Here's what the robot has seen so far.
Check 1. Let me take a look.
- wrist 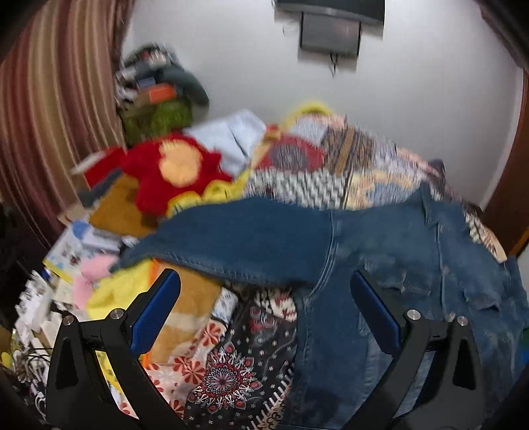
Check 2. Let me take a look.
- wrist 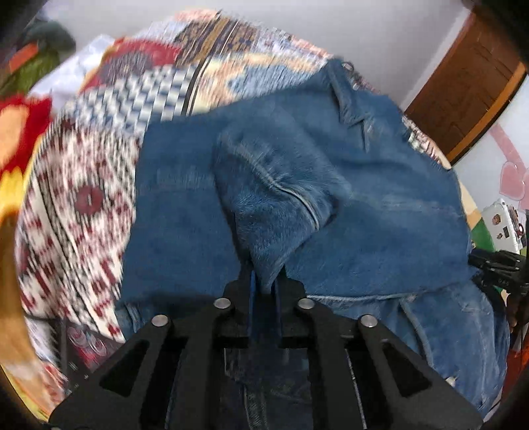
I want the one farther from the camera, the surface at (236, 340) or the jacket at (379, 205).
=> The jacket at (379, 205)
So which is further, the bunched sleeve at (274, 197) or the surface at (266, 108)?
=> The surface at (266, 108)
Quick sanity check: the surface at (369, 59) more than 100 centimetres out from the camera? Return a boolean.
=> True
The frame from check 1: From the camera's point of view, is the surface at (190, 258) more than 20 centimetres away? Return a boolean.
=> True
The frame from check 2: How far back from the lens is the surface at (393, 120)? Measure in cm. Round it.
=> 26 centimetres
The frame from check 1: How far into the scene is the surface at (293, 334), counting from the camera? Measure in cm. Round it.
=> 24 centimetres
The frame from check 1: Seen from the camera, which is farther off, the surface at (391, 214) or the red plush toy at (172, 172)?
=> The red plush toy at (172, 172)
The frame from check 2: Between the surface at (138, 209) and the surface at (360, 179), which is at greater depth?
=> The surface at (360, 179)
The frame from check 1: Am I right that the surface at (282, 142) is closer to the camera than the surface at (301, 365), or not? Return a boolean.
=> False
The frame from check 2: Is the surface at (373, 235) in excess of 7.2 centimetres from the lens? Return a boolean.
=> True
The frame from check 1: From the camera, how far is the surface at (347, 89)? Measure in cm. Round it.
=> 120 centimetres
